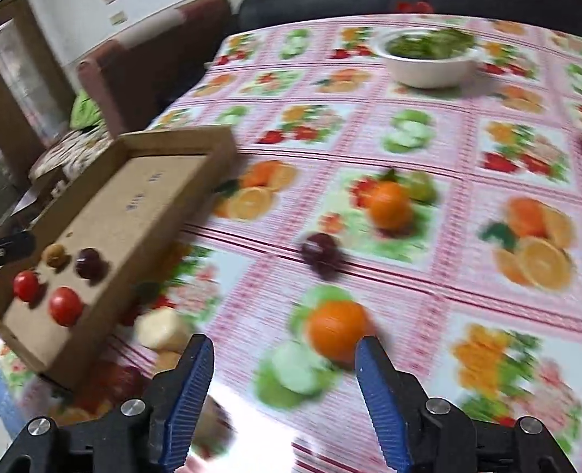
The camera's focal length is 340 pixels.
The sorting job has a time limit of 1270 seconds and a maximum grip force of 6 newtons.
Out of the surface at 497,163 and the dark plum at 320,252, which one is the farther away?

The surface at 497,163

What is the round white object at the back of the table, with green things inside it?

A white bowl

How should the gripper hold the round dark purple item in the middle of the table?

Close the fingers gently around it so it isn't squashed or sent rolling.

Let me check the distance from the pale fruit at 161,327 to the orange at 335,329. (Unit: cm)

10.8cm

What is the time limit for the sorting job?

The time limit is 1270 seconds.

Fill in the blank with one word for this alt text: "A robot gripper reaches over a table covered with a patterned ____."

Tablecloth

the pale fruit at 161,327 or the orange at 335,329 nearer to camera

The orange

